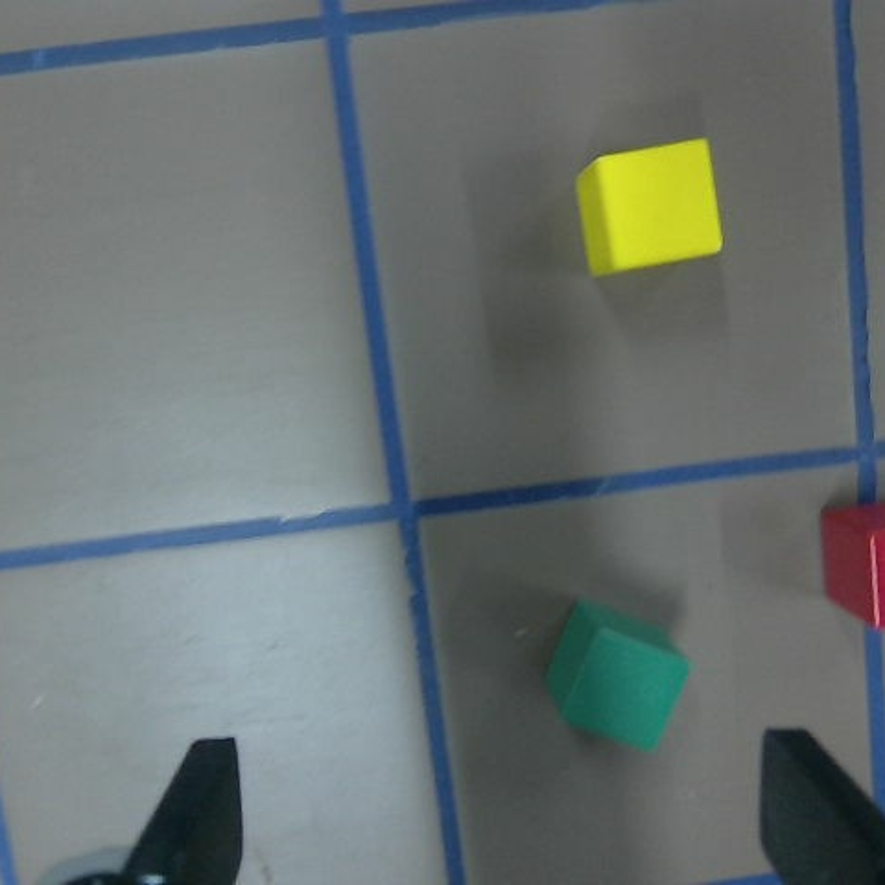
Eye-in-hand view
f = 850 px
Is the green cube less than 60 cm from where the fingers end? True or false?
true
